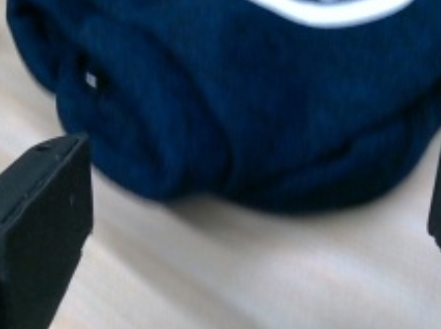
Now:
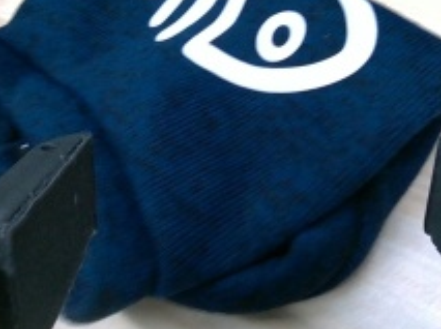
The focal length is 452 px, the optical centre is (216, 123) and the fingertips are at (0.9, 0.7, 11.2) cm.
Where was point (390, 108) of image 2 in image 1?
[440, 32]
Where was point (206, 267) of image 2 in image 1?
[273, 161]
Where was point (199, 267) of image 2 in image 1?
[267, 161]
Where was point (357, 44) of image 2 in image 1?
out of view
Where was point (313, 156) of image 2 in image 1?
[369, 73]
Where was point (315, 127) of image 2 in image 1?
[369, 50]
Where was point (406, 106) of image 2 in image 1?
out of view
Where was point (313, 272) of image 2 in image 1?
[372, 170]
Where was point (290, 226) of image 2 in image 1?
[350, 130]
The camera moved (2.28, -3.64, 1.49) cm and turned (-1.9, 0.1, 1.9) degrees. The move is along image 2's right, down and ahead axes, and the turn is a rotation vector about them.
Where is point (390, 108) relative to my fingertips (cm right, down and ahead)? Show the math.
Same point in image 1: (440, 32)
Lens distortion: small
Without the rotation = (440, 32) rotated by (1.9, -0.1, -1.9) degrees = (437, 9)
Shift in y = 9 - 108 = -99 px
Pixels from centre = 9 - 123 = -114 px
Depth = (focal length * move down - pixels from centre * move ahead) / shift = (452 * (-3.64) - (-114) * 1.49) / (-99) = (-1645.28 - (-169.86)) / (-99) = -1475.42 / (-99) = 14.9 cm
Right of the camera = (x - centre x) * depth / focal length = (390 - 216) * 14.9 / 452 = 5.7 cm
Down from the camera = (y - centre y) * depth / focal length = (108 - 123) * 14.9 / 452 = -0.5 cm
From the fingertips = (right, down, depth) - fingertips = (5.7, -0.5, 14.9) - (0.9, 0.7, 11.2) = (4.8, -1.2, 3.7) cm
Between the fingers? no
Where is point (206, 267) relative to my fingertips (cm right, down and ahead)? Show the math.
Same point in image 1: (273, 161)
Lens distortion: small
Without the rotation = (273, 161) rotated by (1.9, -0.1, -1.9) degrees = (273, 144)
Shift in y = 144 - 267 = -123 px
Pixels from centre = 144 - 123 = 21 px
Depth = (focal length * move down - pixels from centre * move ahead) / shift = (452 * (-3.64) - 21 * 1.49) / (-123) = (-1645.28 - 31.29) / (-123) = -1676.57 / (-123) = 13.6 cm
Right of the camera = (x - centre x) * depth / focal length = (206 - 216) * 13.6 / 452 = -0.3 cm
Down from the camera = (y - centre y) * depth / focal length = (267 - 123) * 13.6 / 452 = 4.3 cm
From the fingertips = (right, down, depth) - fingertips = (-0.3, 4.3, 13.6) - (0.9, 0.7, 11.2) = (-1.2, 3.6, 2.4) cm
Between the fingers? no
